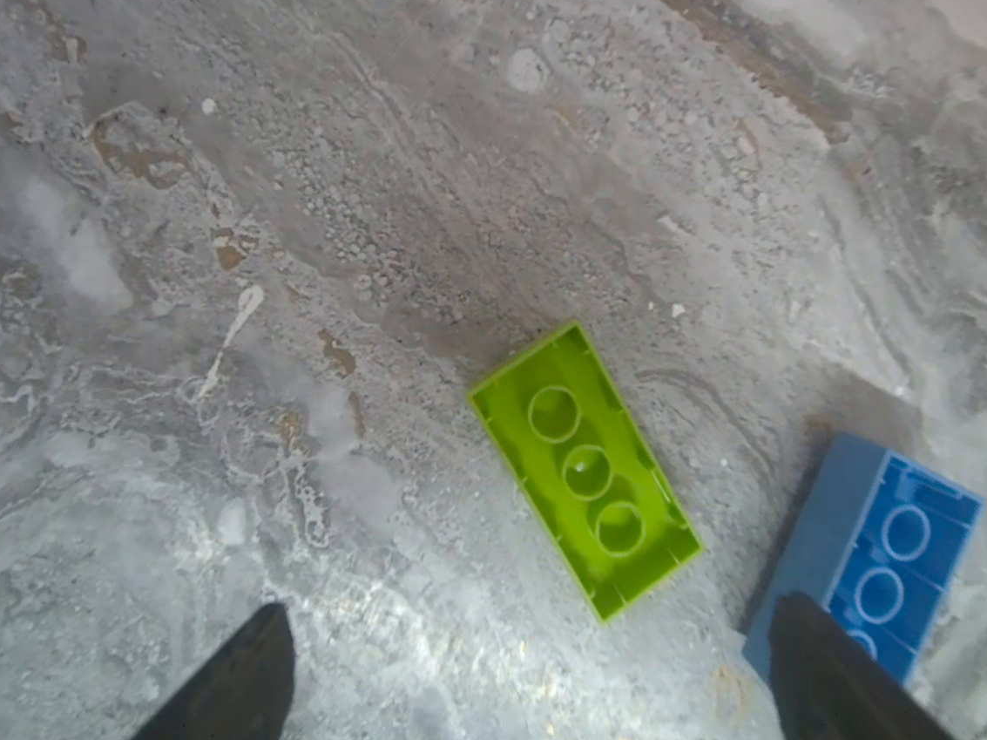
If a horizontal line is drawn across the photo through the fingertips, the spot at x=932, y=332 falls above it.
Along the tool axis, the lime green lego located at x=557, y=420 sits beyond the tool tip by 0.051m.
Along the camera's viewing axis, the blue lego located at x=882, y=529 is 0.145m out.
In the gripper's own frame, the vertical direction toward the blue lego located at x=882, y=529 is down.
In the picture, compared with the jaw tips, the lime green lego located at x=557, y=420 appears higher.
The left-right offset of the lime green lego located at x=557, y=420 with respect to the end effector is 0.006m to the right.
